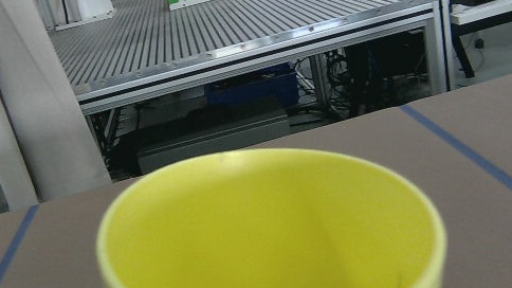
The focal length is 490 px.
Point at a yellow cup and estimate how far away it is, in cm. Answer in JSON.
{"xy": [346, 252], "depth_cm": 13.7}
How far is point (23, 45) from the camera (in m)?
0.96
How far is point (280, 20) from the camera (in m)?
1.22
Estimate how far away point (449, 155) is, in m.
0.41
